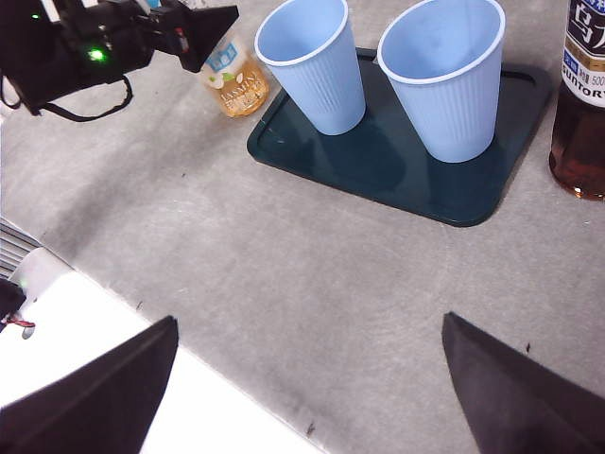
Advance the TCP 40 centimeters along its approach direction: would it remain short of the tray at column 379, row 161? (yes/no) No.
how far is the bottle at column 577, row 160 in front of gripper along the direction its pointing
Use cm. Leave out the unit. 17.8
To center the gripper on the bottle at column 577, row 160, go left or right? right
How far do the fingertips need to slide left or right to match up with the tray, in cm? 6.4 right
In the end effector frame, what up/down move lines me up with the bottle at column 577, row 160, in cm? 0.9 up
